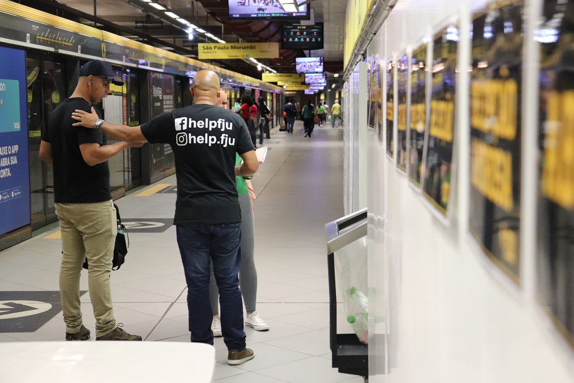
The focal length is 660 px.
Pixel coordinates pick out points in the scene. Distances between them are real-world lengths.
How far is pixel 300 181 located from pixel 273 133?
21573 millimetres

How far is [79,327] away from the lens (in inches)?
155

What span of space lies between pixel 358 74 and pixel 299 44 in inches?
455

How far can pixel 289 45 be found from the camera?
16.0m

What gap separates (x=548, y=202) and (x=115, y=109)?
10494 mm

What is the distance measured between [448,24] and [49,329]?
3926 millimetres

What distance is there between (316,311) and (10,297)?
2.31m

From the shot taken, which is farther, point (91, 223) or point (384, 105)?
point (91, 223)

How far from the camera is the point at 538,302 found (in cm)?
57

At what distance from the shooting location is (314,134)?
102ft

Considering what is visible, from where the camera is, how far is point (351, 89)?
19.1 ft

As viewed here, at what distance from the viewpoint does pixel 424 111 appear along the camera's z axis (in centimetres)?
115

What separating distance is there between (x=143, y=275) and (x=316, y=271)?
152cm

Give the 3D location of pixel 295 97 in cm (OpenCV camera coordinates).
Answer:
(92, -998, 6962)

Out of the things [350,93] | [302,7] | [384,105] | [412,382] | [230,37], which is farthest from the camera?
[230,37]

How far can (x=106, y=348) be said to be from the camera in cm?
214

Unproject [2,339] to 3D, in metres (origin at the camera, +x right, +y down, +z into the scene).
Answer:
(-1.75, 0.91, 4.04)

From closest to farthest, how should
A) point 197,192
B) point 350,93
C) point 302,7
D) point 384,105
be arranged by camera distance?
point 384,105
point 197,192
point 350,93
point 302,7

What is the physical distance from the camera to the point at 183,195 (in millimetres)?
3453

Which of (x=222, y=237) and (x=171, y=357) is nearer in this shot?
(x=171, y=357)

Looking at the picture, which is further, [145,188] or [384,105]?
[145,188]

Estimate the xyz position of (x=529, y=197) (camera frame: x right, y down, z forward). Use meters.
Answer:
(0.22, 0.01, 0.59)

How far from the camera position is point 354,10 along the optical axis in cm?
742
